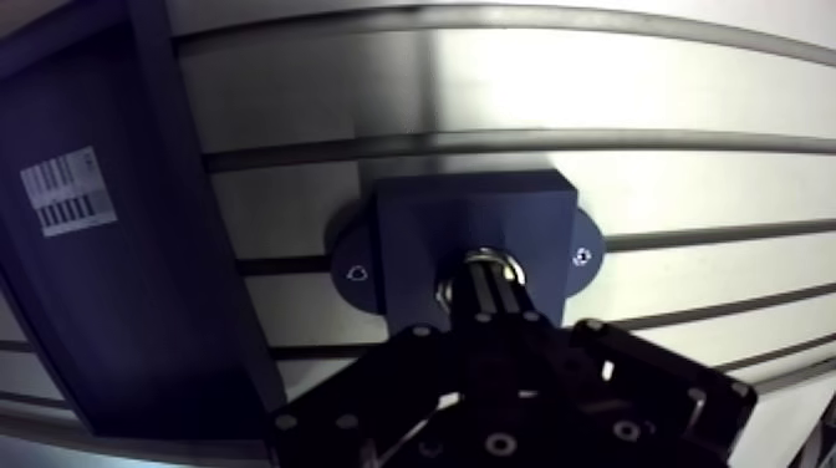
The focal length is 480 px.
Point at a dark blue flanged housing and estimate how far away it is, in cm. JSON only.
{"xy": [416, 230], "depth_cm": 17.5}
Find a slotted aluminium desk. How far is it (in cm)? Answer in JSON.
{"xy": [498, 98], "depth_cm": 17.6}
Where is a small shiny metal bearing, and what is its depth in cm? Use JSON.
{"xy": [493, 259], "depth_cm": 17.5}
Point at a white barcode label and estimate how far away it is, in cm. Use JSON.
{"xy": [70, 188], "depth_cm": 17.8}
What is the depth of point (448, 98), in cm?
17.5
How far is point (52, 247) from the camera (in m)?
0.191
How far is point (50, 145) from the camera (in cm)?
16.8
